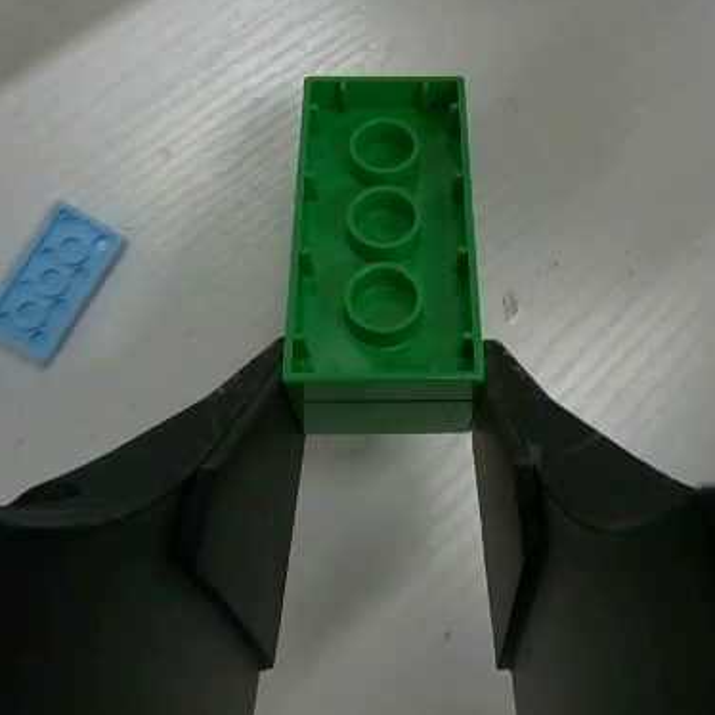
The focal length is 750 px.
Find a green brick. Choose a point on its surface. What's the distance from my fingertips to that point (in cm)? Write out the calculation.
Where the fingertips would meet: at (400, 358), depth: about 14.9 cm
Green brick: at (385, 318), depth: about 13.1 cm
Ahead = object depth - fingertip depth = 13.1 - 14.9 = -1.8 cm
Right of the fingertips: about -0.2 cm
Down from the fingertips: about -0.9 cm
Distance = sqrt(ahead^2 + right^2 + down^2) = sqrt((-1.8)^2 + (-0.2)^2 + (-0.9)^2) = 2.0 cm
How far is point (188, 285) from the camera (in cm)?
16.7
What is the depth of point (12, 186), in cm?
16.1
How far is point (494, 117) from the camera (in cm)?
18.6
